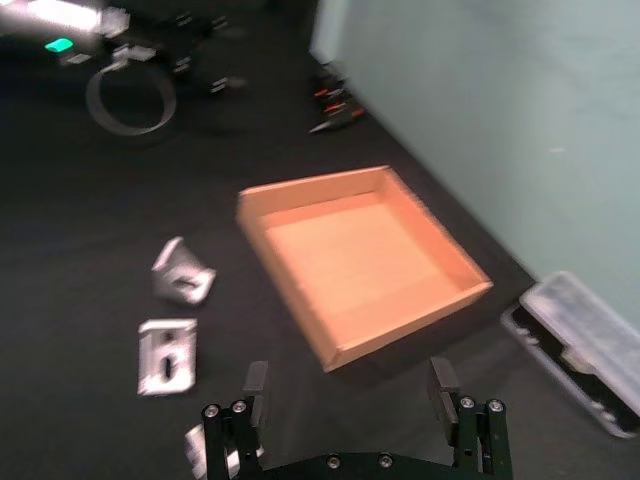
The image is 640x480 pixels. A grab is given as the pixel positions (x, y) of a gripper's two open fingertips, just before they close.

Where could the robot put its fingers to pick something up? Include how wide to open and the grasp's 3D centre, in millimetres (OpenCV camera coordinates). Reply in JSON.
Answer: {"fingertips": [[142, 261], [213, 289]], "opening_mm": 69, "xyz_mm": [-128, 32, 355]}

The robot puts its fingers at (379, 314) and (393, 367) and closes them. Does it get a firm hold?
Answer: Yes

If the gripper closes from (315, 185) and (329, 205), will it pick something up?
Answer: Yes

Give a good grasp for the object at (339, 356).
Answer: [[410, 312], [429, 337]]

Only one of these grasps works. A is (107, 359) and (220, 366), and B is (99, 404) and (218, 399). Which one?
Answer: A

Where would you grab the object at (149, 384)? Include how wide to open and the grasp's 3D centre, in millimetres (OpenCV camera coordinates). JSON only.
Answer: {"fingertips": [[109, 353], [220, 353]], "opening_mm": 82, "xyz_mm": [-119, 88, 306]}

